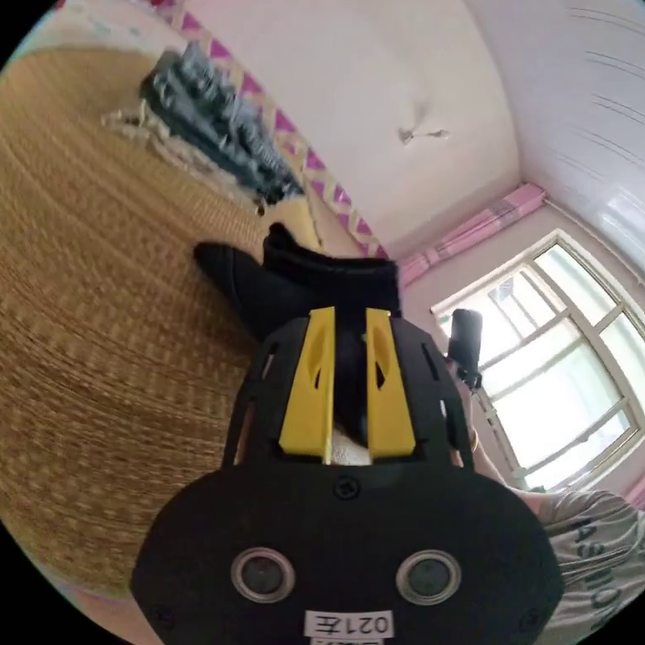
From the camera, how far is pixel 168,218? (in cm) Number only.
24.4

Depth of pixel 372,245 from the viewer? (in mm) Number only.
2350

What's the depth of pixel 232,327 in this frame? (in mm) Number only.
265

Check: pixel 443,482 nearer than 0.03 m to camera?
no

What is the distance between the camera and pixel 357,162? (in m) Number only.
1.682

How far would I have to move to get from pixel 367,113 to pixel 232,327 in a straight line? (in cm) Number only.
200.0

